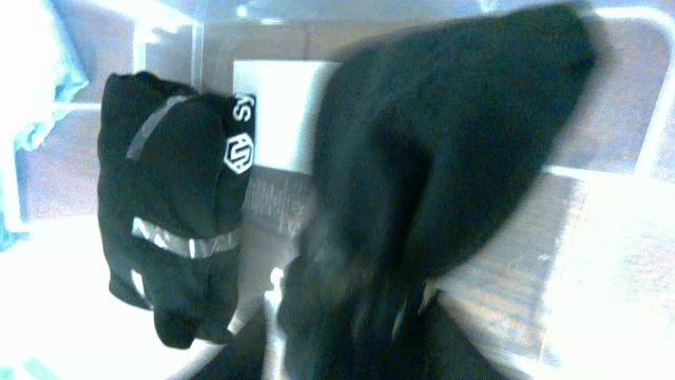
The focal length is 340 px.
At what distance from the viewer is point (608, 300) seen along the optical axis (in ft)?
0.539

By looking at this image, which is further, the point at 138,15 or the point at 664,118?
the point at 138,15

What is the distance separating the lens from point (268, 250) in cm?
25.7

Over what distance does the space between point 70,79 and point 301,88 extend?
266 mm

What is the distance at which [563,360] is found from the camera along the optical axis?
0.177 m

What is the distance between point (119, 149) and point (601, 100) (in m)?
0.272

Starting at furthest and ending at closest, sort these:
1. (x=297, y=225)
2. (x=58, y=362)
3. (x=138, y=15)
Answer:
(x=58, y=362), (x=138, y=15), (x=297, y=225)

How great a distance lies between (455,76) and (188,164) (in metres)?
0.153

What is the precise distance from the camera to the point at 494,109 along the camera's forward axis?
0.113 meters

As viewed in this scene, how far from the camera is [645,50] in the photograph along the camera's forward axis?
0.147m

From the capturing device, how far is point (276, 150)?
0.787ft

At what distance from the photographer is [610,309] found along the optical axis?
164mm

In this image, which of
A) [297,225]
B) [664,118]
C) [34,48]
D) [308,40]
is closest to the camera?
[664,118]

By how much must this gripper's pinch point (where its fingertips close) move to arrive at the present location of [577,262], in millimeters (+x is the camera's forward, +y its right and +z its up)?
(73, 121, -2)

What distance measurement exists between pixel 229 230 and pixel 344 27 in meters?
0.144

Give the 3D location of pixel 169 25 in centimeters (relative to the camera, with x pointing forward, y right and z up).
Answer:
(27.2, -13.2, 13.1)

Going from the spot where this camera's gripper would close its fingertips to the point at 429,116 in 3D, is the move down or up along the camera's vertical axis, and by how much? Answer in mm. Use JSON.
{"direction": "up", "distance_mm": 57}

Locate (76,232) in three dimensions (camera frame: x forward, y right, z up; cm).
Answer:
(40.2, -30.6, -5.2)

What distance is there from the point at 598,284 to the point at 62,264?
54.4 centimetres

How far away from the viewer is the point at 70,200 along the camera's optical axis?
1.314 ft

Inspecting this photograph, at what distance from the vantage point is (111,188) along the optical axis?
0.231m

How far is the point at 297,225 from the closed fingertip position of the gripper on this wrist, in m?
0.149

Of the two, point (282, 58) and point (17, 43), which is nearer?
point (282, 58)

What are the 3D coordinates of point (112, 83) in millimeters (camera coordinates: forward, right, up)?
(237, -155, 73)

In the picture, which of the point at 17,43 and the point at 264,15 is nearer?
the point at 264,15

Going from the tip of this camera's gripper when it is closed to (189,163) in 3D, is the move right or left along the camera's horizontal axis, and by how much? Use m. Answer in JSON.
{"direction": "left", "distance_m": 0.084}

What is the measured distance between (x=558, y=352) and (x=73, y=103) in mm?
477
